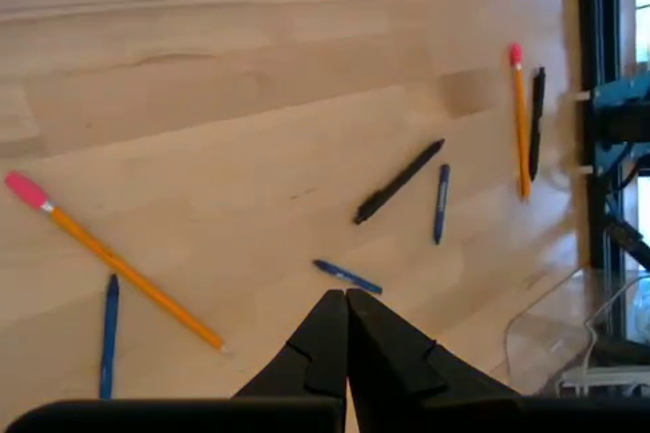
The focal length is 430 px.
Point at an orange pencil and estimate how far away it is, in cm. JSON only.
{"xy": [24, 187], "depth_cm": 26.5}
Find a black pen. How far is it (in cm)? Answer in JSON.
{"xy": [375, 201], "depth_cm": 42.2}
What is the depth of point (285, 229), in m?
0.376
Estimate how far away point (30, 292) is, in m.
0.276
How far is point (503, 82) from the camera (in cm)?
52.1
